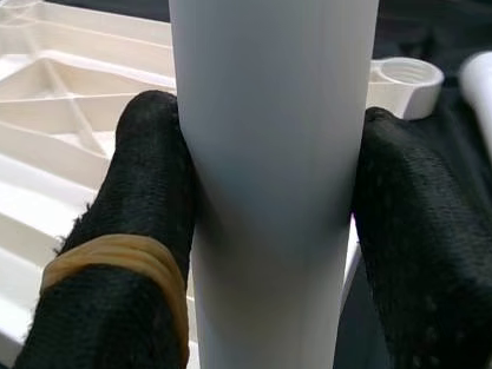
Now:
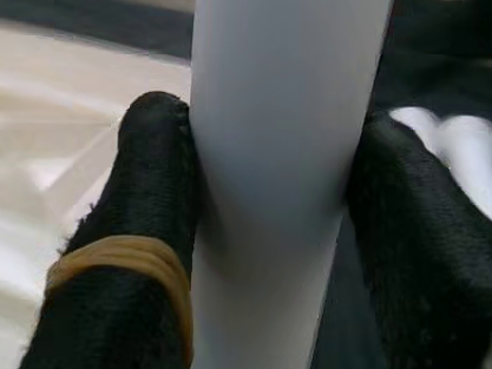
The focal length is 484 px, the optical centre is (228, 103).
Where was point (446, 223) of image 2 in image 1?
on the gripper
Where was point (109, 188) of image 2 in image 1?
on the gripper
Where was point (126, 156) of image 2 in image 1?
on the gripper
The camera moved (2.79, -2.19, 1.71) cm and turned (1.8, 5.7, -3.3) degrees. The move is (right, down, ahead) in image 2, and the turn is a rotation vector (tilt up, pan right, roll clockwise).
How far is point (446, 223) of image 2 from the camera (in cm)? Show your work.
Match in image 1: it moves with the camera, so can't triangulate
Estimated depth ≈ 6.2 cm
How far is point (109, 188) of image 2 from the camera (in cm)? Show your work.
Match in image 1: it moves with the camera, so can't triangulate
Estimated depth ≈ 6.9 cm
